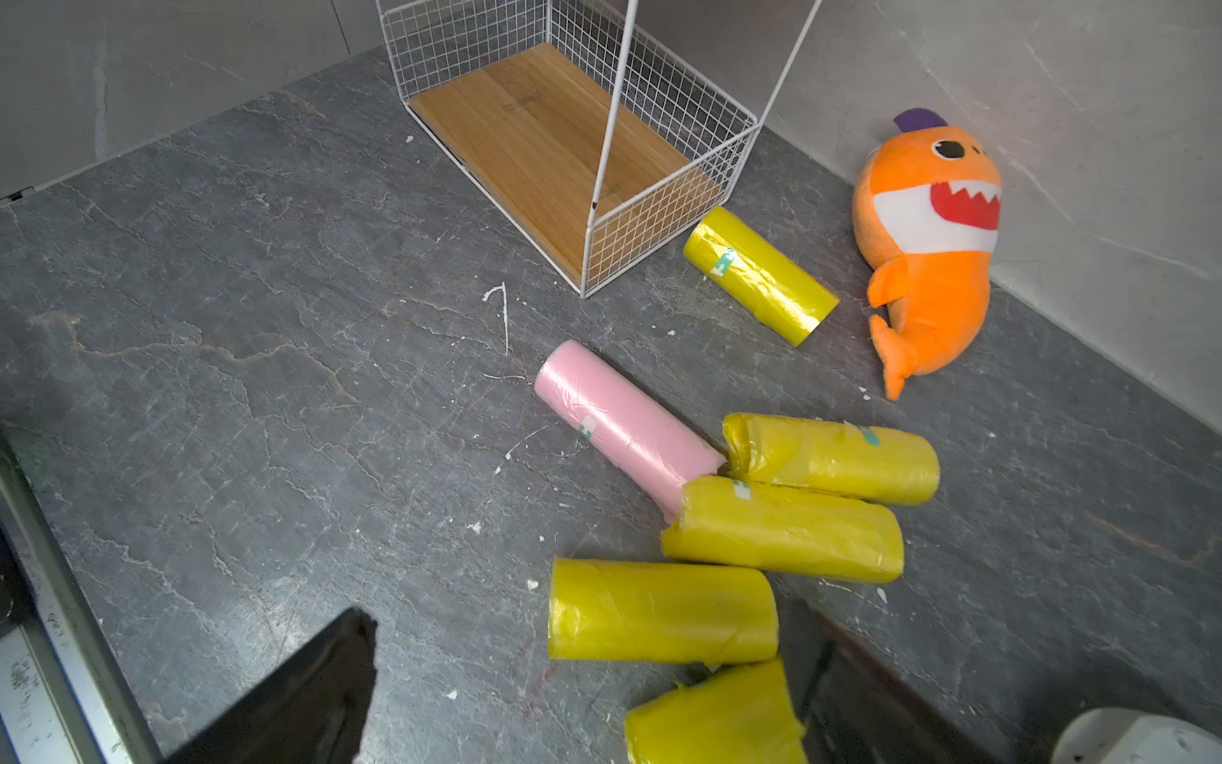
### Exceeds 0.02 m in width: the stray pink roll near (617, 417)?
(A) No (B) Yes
B

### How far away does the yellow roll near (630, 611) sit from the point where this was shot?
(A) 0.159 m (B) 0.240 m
B

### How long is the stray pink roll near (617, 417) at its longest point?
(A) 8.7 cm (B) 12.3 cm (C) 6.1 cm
B

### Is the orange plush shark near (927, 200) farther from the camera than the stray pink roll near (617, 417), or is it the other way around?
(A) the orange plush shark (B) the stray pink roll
A

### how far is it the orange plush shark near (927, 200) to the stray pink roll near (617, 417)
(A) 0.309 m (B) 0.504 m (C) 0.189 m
A

